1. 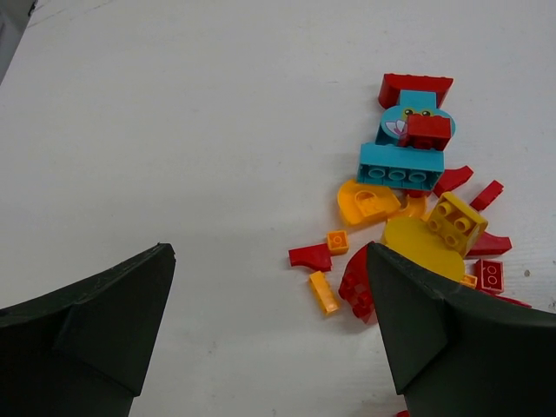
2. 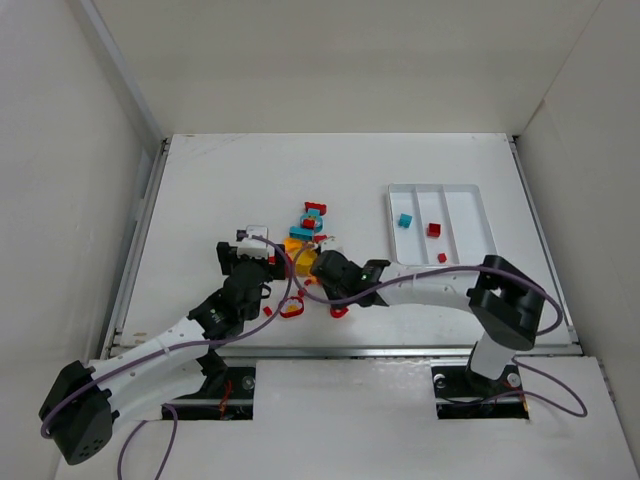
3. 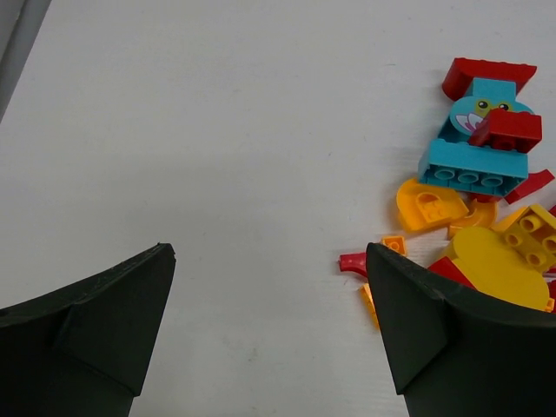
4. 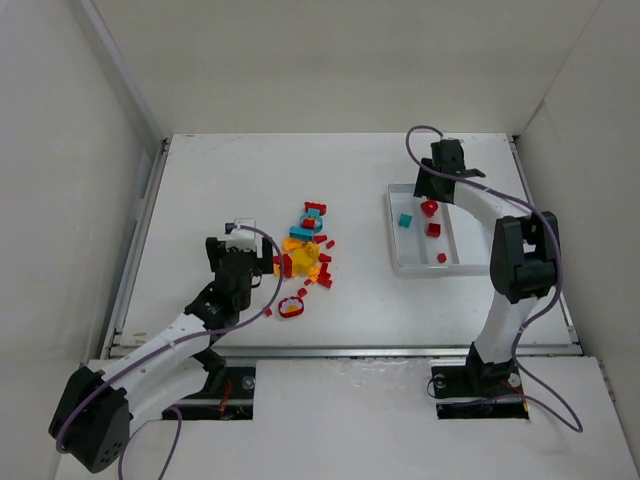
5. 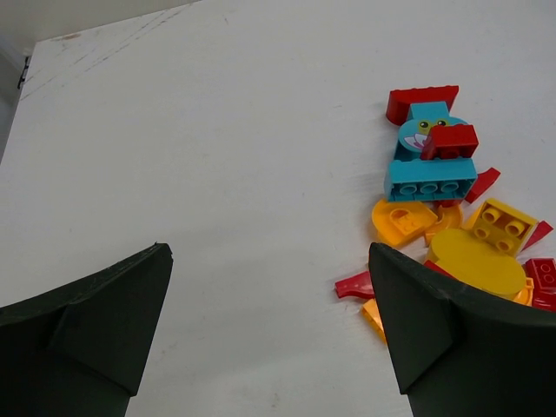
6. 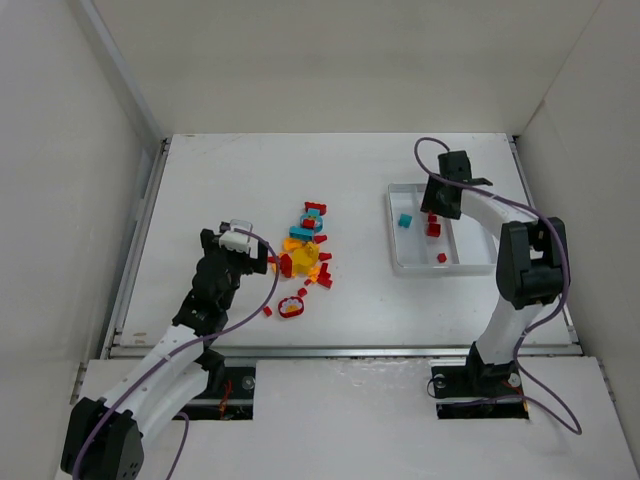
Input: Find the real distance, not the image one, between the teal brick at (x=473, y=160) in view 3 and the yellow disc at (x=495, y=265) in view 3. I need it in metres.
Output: Approx. 0.070 meters
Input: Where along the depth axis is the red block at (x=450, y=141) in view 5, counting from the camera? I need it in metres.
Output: Approx. 0.252 meters
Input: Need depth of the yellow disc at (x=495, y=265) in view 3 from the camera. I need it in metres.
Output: Approx. 0.208 meters
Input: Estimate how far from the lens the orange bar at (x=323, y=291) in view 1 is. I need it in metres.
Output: Approx. 0.255 meters
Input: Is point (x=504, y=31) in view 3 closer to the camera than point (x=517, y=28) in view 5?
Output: Yep
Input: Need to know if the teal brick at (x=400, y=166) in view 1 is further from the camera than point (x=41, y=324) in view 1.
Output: Yep
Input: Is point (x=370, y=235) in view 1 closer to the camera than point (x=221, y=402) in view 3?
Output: Nope
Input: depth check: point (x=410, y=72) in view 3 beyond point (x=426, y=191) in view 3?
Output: Yep
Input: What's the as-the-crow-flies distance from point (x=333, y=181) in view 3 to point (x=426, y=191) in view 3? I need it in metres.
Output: Approx. 0.073 meters
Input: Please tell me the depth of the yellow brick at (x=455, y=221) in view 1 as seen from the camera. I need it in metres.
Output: Approx. 0.223 meters
